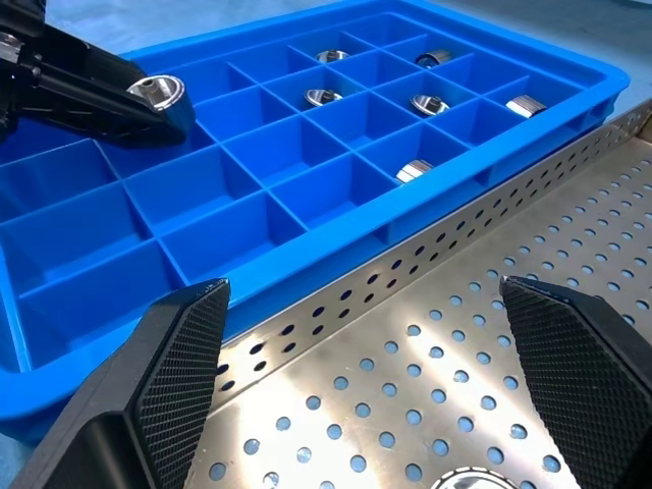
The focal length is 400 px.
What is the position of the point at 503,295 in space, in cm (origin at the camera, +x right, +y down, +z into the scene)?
(4.7, 1.3, 10.1)

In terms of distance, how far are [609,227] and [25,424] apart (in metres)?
0.32

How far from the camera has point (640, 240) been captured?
0.26 meters

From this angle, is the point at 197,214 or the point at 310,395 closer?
the point at 310,395

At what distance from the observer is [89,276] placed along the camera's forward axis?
0.570 ft

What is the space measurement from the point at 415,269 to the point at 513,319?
0.413 ft

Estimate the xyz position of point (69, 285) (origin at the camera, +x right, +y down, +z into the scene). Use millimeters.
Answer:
(-106, 17, 170)

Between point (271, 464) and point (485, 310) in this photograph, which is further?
point (485, 310)

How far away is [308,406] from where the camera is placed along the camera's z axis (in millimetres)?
182

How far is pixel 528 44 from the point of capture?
300mm

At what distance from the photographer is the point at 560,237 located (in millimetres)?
256

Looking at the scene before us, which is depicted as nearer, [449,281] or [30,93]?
[30,93]

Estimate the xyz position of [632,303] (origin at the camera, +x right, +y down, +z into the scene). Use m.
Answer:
(0.178, 0.032, 0.225)

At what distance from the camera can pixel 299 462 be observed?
167mm

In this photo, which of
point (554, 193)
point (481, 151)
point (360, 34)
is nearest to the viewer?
point (481, 151)

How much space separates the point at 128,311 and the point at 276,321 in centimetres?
8.4

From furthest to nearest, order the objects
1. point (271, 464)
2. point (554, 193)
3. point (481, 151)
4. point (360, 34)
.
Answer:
1. point (360, 34)
2. point (554, 193)
3. point (481, 151)
4. point (271, 464)

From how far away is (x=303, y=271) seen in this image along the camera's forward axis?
171 mm

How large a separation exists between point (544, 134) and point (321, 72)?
6.71 inches

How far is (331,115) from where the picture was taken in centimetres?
28.1

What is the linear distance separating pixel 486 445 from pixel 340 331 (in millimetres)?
82

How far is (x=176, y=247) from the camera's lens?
0.20m
